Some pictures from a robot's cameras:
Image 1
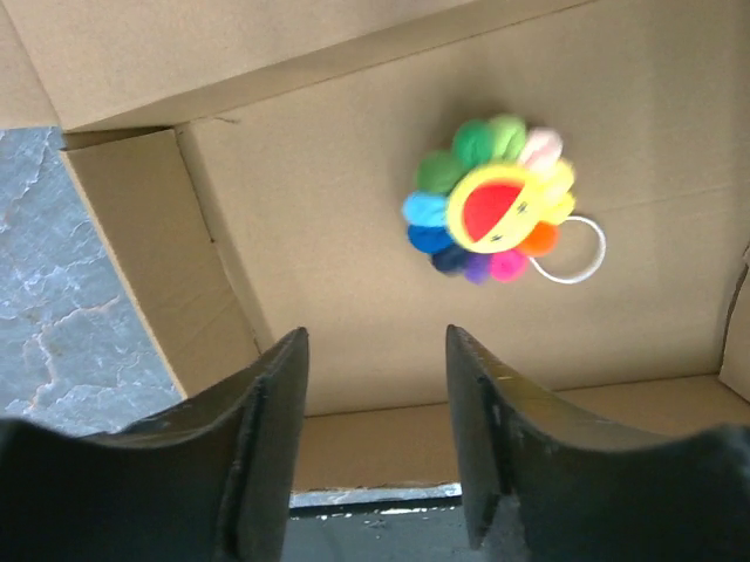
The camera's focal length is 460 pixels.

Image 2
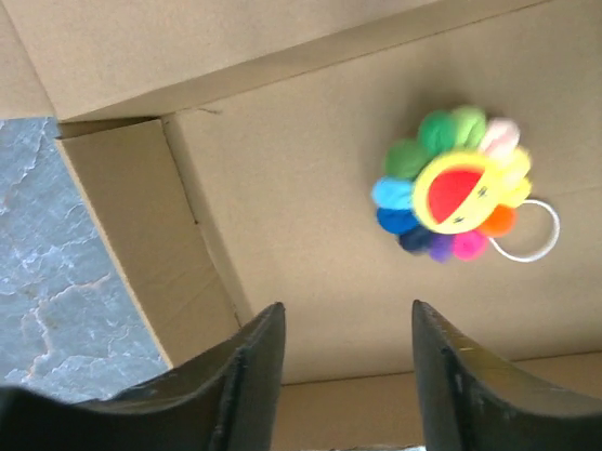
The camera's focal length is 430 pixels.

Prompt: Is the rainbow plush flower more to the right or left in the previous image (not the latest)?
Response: right

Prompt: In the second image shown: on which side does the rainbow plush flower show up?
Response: right

